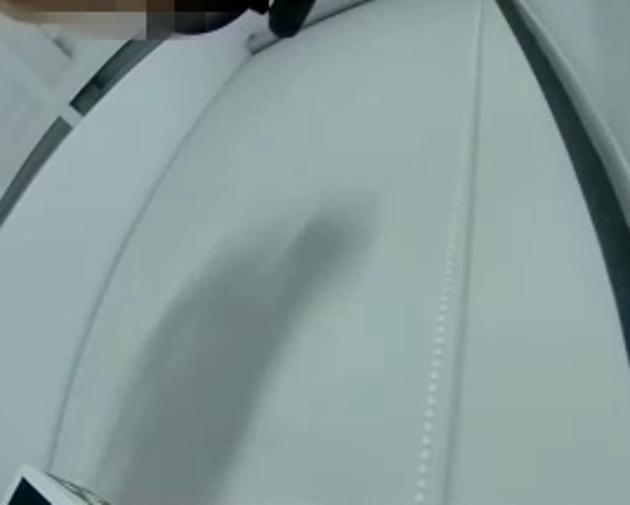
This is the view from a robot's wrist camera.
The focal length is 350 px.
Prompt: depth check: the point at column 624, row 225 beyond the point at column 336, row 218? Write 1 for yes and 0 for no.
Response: 0

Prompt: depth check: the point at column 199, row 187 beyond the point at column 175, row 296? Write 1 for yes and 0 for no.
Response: 1

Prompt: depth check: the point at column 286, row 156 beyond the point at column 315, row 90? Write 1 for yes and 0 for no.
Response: 0

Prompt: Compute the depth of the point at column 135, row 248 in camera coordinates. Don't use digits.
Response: seventy-one centimetres

